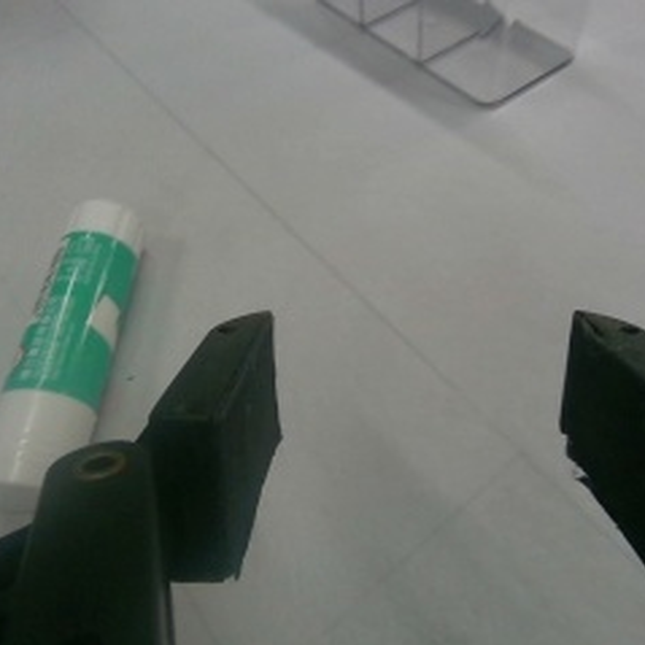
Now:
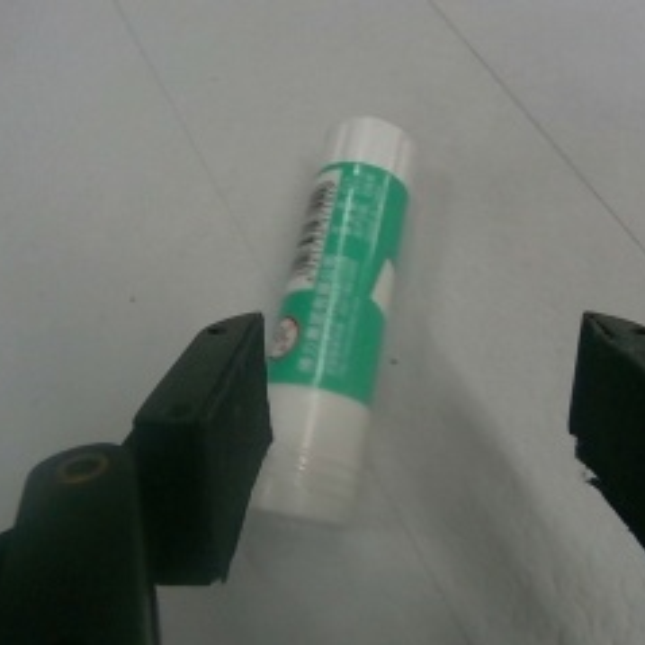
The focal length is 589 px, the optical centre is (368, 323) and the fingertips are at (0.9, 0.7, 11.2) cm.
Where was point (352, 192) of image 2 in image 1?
[75, 252]
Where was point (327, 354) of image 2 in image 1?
[47, 365]
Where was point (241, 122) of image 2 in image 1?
[21, 224]
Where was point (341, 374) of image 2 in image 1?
[55, 377]
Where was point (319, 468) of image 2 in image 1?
[37, 446]
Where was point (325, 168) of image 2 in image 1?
[61, 239]
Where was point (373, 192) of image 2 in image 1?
[92, 250]
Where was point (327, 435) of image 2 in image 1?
[46, 423]
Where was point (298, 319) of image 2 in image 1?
[25, 345]
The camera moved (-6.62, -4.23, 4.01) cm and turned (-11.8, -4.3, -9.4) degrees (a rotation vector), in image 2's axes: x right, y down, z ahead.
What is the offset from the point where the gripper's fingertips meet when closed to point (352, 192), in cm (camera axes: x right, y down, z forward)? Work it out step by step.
Match in image 1: (75, 252)
Lens distortion: small
Corrected for the turn = (75, 252) rotated by (11.8, 4.3, 9.4) degrees = (140, 84)
Parallax in x = 140 − 352 = -212 px
Pixels from centre = 140 − 368 = -228 px
Depth = (focal length × move right − pixels from centre × move ahead) ÷ parallax = (589 × (-6.62) − (-228) × 4.01) ÷ (-212) = (-3899.18 − (-914.28)) ÷ (-212) = -2984.9 ÷ (-212) = 14.1 cm
Right of the camera = (x − centre x) × depth ÷ focal length = (352 − 368) × 14.1 ÷ 589 = -0.4 cm
Down from the camera = (y − centre y) × depth ÷ focal length = (192 − 323) × 14.1 ÷ 589 = -3.1 cm
From the fingertips = (right, down, depth) − fingertips = (-0.4, -3.1, 14.1) − (0.9, 0.7, 11.2) = (-1.3, -3.8, 2.9) cm
Would closing now pinch that exact spot? no
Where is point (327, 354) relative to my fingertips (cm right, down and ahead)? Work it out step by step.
Match in image 1: (47, 365)
Lens distortion: small
Corrected for the turn = (47, 365) rotated by (11.8, 4.3, 9.4) degrees = (105, 196)
Parallax in x = 105 − 327 = -222 px
Pixels from centre = 105 − 368 = -263 px
Depth = (focal length × move right − pixels from centre × move ahead) ÷ parallax = (589 × (-6.62) − (-263) × 4.01) ÷ (-222) = (-3899.18 − (-1054.63)) ÷ (-222) = -2844.55 ÷ (-222) = 12.8 cm
Right of the camera = (x − centre x) × depth ÷ focal length = (327 − 368) × 12.8 ÷ 589 = -0.9 cm
Down from the camera = (y − centre y) × depth ÷ focal length = (354 − 323) × 12.8 ÷ 589 = 0.7 cm
From the fingertips = (right, down, depth) − fingertips = (-0.9, 0.7, 12.8) − (0.9, 0.7, 11.2) = (-1.8, 0.0, 1.6) cm
Would closing now pinch that exact spot? maybe
